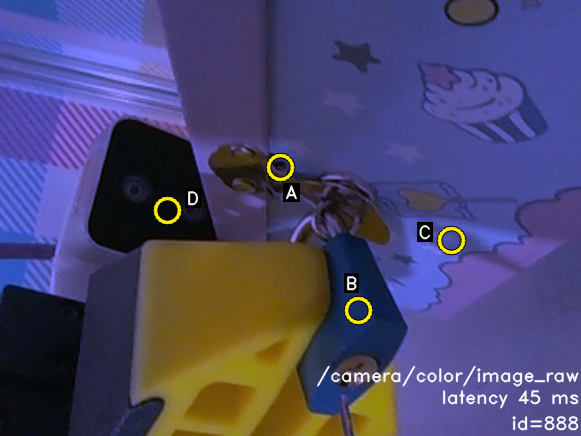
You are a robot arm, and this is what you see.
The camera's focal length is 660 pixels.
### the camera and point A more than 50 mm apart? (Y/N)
Y.

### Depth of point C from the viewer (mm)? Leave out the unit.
129

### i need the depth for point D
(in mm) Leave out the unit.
202

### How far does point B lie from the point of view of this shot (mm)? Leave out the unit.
110

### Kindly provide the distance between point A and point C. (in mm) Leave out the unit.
37

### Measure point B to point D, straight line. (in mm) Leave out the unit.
105

